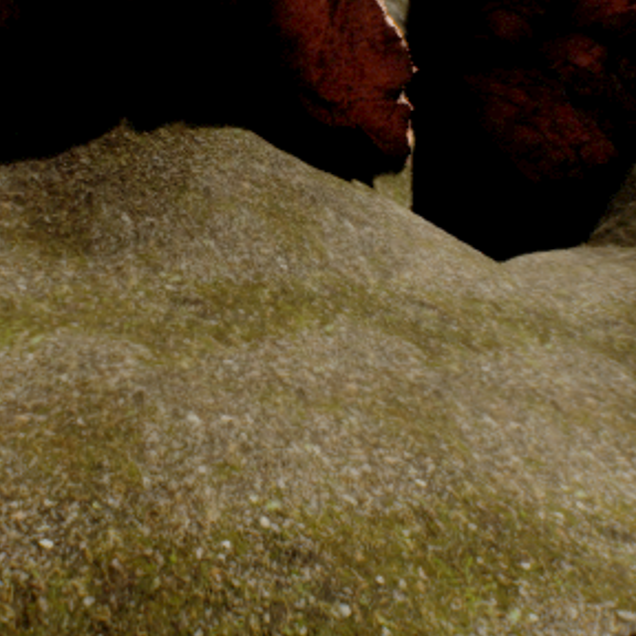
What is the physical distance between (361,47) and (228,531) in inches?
316

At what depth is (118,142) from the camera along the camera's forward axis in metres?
8.91

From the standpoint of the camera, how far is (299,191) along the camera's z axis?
960 centimetres

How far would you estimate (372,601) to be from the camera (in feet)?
17.8

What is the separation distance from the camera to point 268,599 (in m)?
5.25

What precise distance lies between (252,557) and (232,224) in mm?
4427

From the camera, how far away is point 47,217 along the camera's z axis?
8095 millimetres

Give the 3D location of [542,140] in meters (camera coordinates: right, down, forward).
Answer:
(4.44, -3.61, 14.03)

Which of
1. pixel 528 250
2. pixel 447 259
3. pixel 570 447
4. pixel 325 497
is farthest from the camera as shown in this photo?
pixel 528 250

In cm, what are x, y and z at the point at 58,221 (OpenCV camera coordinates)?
(-308, -115, 810)

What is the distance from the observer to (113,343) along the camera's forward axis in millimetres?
6800

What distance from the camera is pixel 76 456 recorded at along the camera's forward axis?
5683mm

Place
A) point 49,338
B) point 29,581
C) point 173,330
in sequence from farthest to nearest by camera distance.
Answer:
point 173,330 > point 49,338 > point 29,581

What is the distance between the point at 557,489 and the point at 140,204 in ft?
17.7

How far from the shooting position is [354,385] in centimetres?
723

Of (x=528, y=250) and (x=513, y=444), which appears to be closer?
(x=513, y=444)

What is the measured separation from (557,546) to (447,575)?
120cm

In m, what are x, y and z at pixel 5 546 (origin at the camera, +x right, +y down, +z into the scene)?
(-2.16, 1.51, 5.12)

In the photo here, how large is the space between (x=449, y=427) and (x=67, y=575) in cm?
365

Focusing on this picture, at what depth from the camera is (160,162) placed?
8.95 metres

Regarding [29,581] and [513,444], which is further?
[513,444]

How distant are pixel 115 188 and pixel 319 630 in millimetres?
5478

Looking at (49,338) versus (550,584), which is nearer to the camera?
(550,584)
